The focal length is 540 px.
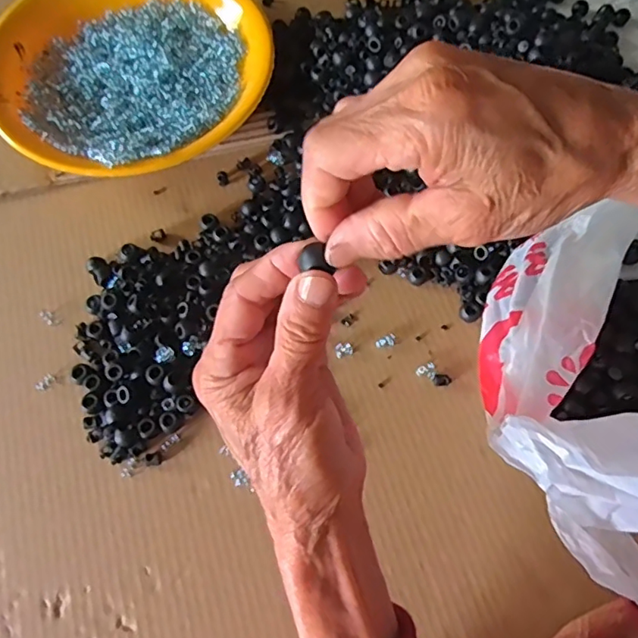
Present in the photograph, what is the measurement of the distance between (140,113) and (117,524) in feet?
1.068

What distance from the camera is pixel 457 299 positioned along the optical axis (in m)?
0.425

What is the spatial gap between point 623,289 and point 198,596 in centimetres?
34.2

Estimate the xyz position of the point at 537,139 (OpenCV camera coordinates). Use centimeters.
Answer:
(6.6, -5.4, 16.2)

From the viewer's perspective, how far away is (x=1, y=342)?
405 mm

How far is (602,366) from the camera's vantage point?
34.8 centimetres

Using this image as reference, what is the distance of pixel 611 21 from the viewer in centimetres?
52.3

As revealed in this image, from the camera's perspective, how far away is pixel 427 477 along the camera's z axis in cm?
38.0

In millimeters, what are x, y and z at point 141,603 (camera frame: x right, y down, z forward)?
(-112, 180, 347)

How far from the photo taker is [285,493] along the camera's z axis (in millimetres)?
219

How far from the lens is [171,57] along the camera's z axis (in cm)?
47.9

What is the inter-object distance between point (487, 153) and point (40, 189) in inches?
16.28

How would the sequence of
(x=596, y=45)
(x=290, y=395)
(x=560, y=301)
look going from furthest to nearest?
(x=596, y=45) → (x=560, y=301) → (x=290, y=395)

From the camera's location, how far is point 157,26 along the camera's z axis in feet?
1.610

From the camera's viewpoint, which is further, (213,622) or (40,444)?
(40,444)

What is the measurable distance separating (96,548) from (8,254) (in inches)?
9.42

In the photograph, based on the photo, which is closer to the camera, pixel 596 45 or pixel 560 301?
pixel 560 301

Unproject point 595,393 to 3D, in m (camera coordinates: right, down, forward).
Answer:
(0.175, 0.047, 0.345)

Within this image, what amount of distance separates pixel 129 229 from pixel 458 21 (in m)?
0.336

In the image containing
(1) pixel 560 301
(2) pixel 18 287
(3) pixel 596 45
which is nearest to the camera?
(1) pixel 560 301

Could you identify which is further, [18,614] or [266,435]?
[18,614]

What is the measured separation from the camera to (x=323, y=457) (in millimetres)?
217

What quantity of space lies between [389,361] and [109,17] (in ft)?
1.361
